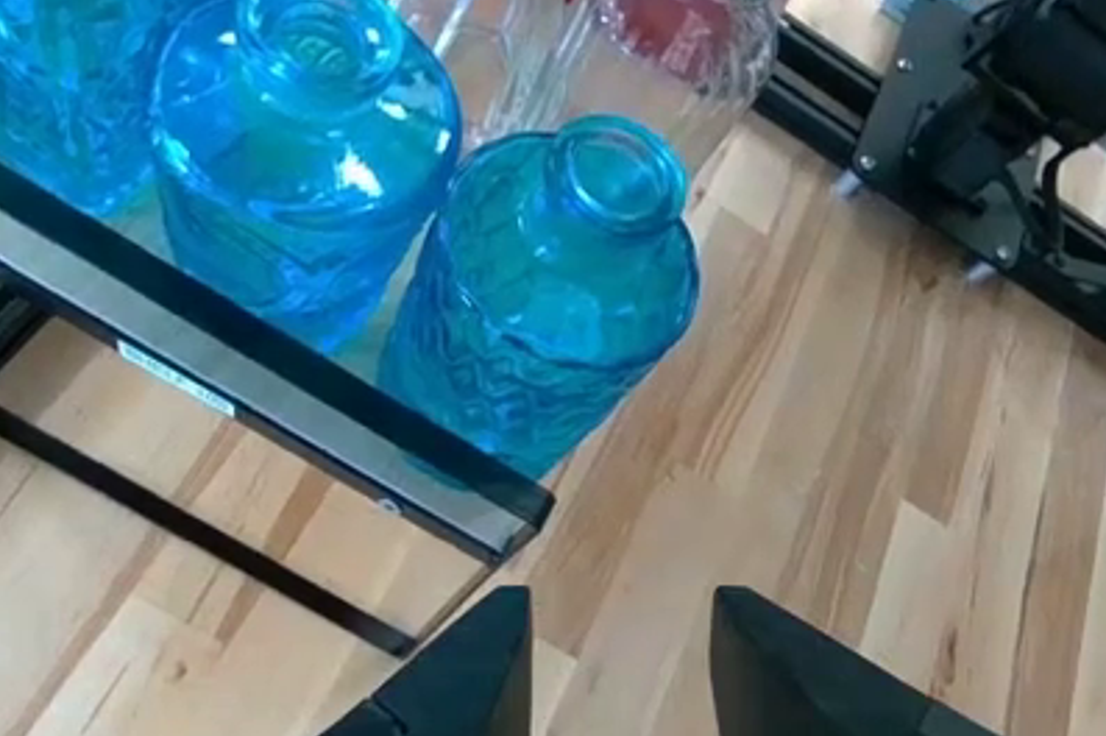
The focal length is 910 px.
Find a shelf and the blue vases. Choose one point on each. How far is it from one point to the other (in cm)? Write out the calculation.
Shelf: pixel (215, 383), depth ≈ 24.8 cm
Blue vases: pixel (541, 291), depth ≈ 18.8 cm
Gap across the image ≈ 9.1 cm
Depth gap = 24.8 - 18.8 = 6.0 cm
Straight-line distance = sqrt(gap across the image^2 + depth gap^2) = sqrt(9.1^2 + 6.0^2) = 10.9 cm
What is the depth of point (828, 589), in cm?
46.7
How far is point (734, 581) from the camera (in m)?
0.452
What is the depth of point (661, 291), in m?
0.193
